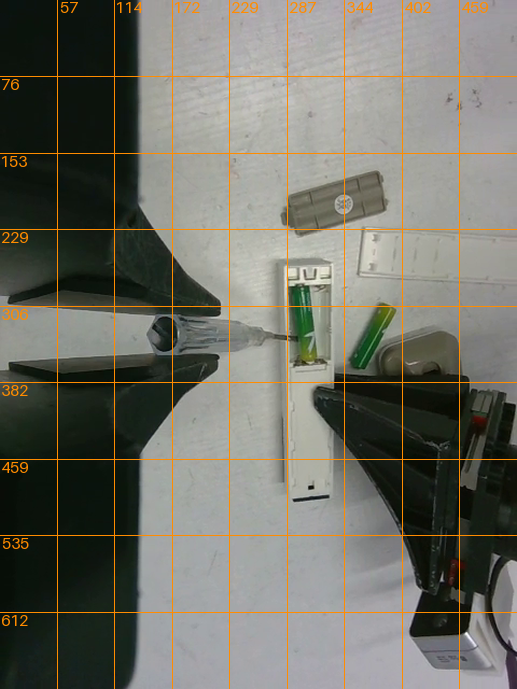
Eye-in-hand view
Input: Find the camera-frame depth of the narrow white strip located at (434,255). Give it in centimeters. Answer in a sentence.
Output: The picture puts the narrow white strip located at (434,255) at a depth of 26.1 cm.
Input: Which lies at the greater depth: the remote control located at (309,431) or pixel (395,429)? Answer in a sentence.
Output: Of the remote control located at (309,431) and pixel (395,429), the more distant from the viewpoint is the remote control located at (309,431).
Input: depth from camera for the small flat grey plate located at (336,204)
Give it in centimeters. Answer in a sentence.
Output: The depth of the small flat grey plate located at (336,204) is 24.5 cm.
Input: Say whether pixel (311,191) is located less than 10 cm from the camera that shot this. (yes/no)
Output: no
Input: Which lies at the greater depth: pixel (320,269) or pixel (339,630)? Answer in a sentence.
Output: In this photo, of pixel (320,269) and pixel (339,630), the more distant one is pixel (339,630).
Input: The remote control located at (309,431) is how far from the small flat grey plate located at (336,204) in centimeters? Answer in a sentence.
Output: The real-world distance between the small flat grey plate located at (336,204) and the remote control located at (309,431) is approximately 13.5 cm.
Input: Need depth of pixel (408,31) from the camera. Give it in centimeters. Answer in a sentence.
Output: As far as I can tell, pixel (408,31) is 22.8 cm from the camera.
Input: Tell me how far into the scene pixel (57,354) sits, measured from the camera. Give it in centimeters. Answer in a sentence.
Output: Looking through the camera, pixel (57,354) is about 24.9 cm away.
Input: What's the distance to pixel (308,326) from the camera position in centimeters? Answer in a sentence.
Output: Along the camera's viewing axis, pixel (308,326) is 23.6 cm out.
